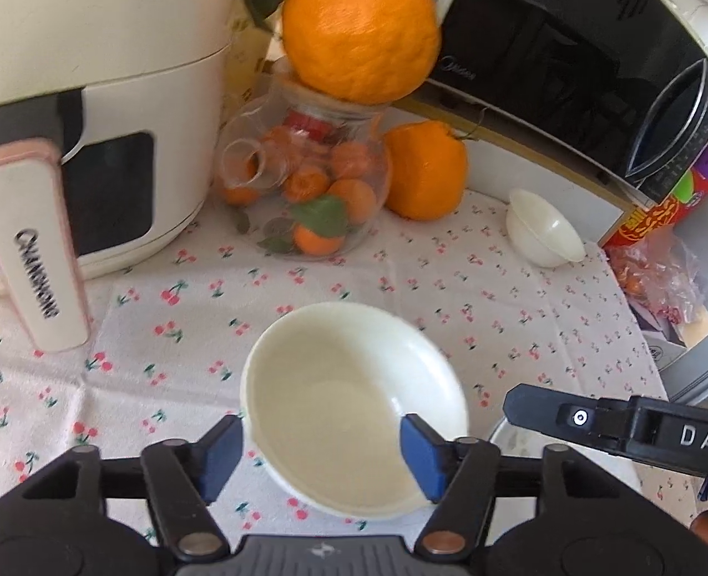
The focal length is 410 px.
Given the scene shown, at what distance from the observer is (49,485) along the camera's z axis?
0.06 m

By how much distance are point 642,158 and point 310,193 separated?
47.6 centimetres

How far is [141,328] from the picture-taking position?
0.744 feet

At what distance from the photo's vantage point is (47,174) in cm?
10.9

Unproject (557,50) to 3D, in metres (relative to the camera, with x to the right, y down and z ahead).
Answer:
(0.220, -0.257, 0.348)

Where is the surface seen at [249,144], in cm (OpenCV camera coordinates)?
(-6.4, -9.2, 24.4)

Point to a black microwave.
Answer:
(574,61)

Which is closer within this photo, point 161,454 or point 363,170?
point 161,454

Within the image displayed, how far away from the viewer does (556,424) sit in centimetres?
13.1

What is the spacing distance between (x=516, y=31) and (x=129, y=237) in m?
0.39

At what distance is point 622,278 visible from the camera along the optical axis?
2.283 feet

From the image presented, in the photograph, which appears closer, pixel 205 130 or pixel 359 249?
pixel 205 130

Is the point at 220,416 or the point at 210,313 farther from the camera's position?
the point at 210,313

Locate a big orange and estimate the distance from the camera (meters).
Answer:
(358,28), 0.181 meters

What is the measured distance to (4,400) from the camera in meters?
0.16

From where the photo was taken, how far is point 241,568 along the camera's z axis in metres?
0.05

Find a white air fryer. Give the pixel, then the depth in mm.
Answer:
(47, 133), 111 mm

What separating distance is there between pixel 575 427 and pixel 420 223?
0.31 m

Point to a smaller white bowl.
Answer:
[544, 228]

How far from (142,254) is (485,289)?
29.7cm

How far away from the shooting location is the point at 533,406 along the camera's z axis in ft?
0.46
